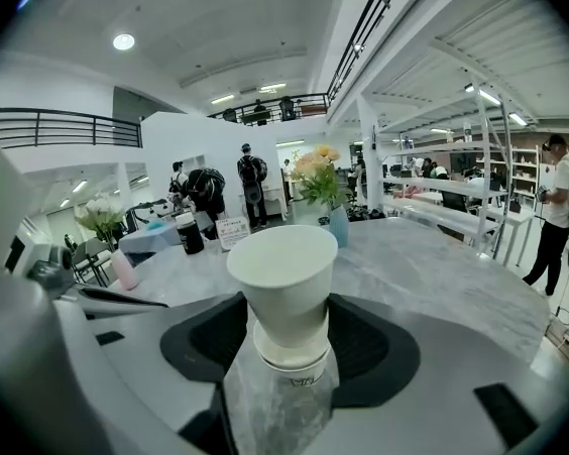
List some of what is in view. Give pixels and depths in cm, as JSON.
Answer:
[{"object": "upright white paper cup", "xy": [283, 268], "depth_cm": 7.2}]

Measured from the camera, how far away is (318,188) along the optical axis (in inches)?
15.47

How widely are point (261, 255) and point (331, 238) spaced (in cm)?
4.2

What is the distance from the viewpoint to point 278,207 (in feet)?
11.380

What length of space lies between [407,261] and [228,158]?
379.3 cm

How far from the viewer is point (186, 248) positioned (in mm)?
547

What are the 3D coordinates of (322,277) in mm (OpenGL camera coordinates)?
(18, -24, -70)

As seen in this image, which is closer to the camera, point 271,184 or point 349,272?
point 349,272

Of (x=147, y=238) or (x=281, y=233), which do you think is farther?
(x=147, y=238)

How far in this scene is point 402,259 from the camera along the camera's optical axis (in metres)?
0.313

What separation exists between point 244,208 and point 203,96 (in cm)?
487.1

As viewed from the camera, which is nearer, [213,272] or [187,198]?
[213,272]

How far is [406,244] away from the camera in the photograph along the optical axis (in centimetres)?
36.9

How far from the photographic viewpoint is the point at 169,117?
2874mm

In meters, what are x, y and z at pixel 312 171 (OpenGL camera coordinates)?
(0.069, 0.142, -0.363)

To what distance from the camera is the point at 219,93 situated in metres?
4.147

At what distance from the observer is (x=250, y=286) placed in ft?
0.221

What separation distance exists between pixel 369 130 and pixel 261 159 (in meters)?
2.331
